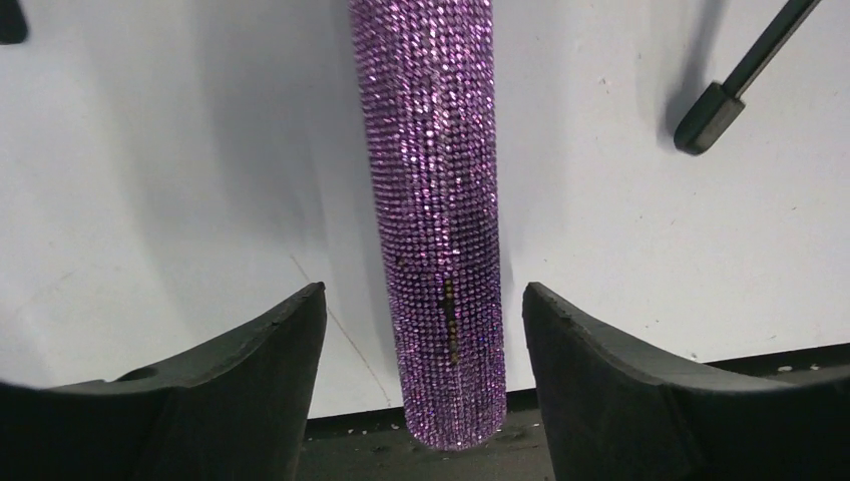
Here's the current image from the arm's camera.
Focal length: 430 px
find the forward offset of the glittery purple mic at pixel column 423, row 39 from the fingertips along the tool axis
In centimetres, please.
around 2.7 cm
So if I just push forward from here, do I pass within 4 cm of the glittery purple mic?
no
